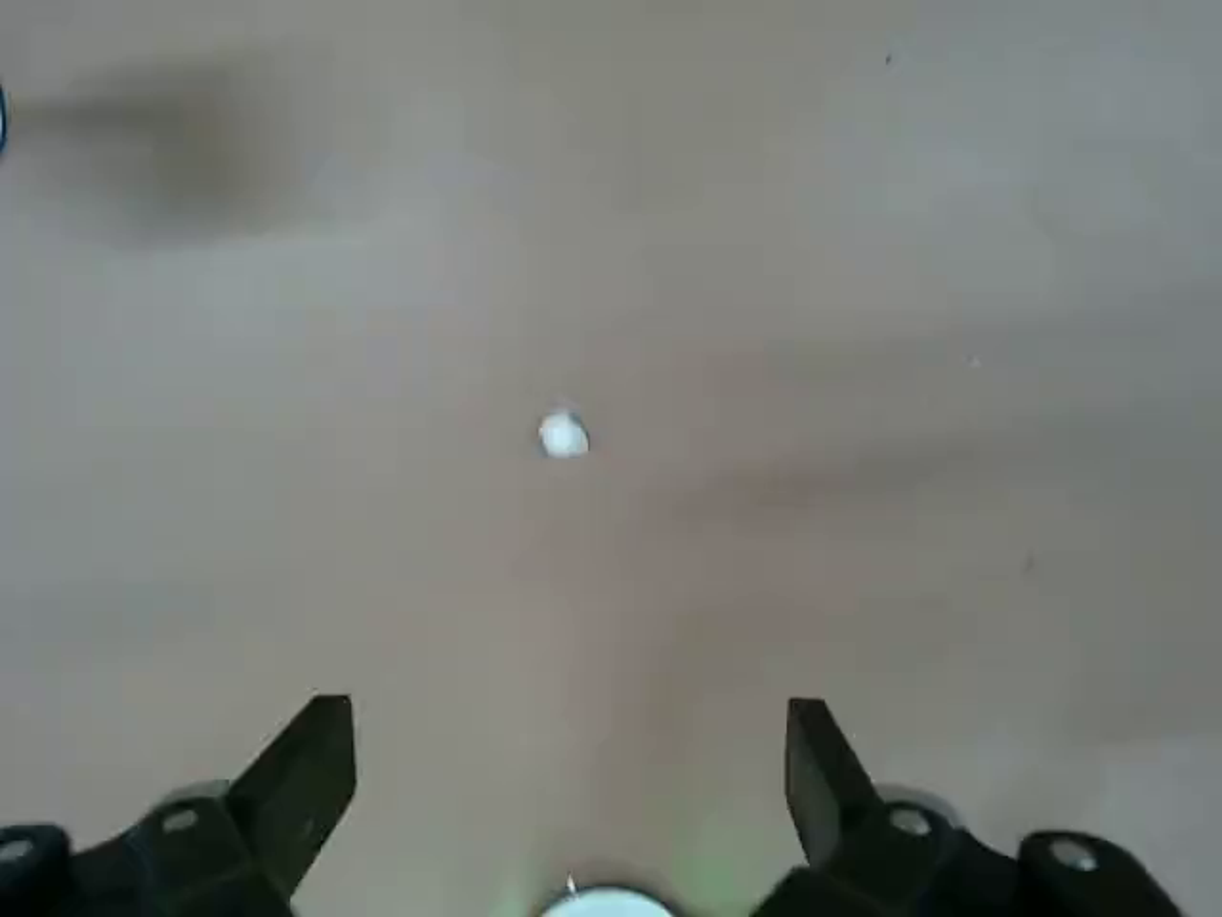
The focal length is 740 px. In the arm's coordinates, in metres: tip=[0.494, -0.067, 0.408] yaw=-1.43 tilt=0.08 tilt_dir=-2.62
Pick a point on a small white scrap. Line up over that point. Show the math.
Small white scrap: pixel (562, 430)
Going straight down, the gripper lands at: (595, 426)
Error right in the image ≈ -0.025 m
Error up in the image ≈ -0.004 m
Image right, in the arm's axes = (cos(yaw), sin(yaw)) = (cos(-1.43), sin(-1.43)) = (0.140, -0.990)
Image up, in the arm's axes = (-sin(yaw), cos(yaw)) = (0.990, 0.140)
Move = error right · image right + error up · image up = -0.025 · (0.140, -0.990) + (-0.004) · (0.990, 0.140) = (-0.007, 0.024) m
Target = tip + move = (0.494, -0.067) + (-0.007, 0.024) = (0.487, -0.043) m
Distance to move = √((-0.007)² + 0.024²) = 0.025 m
Already lined up (within 0.02 m)? 0.025 ≥ 0.02, so no
